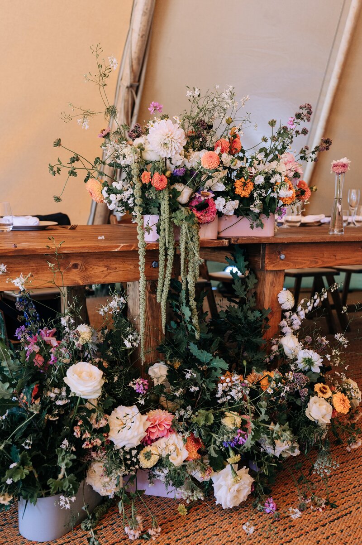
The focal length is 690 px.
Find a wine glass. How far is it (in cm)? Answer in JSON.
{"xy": [353, 203], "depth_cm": 317.5}
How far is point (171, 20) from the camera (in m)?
3.490
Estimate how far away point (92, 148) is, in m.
3.855
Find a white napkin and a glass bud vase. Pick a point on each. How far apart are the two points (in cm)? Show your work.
White napkin: at (22, 220), depth ~ 267.9 cm
Glass bud vase: at (337, 207), depth ~ 256.1 cm
Gap in the image plane ~ 119.4 cm
Depth gap = 267.9 - 256.1 = 11.8 cm
Total distance = sqrt(gap in the image plane**2 + depth gap**2) = sqrt(119.4**2 + 11.8**2) = 120.0 cm
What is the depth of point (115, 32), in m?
3.474
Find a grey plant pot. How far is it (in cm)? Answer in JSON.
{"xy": [54, 515], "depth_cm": 189.3}
